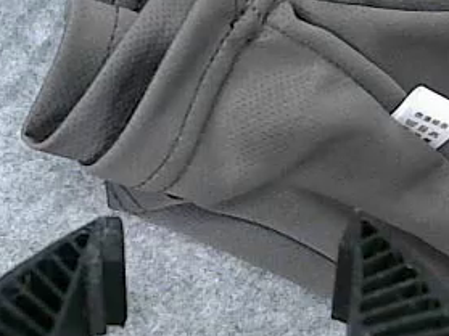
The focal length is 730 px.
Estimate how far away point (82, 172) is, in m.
0.210
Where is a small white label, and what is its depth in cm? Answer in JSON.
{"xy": [428, 119], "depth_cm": 18.4}
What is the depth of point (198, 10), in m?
0.167
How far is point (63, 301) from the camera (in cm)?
11.0
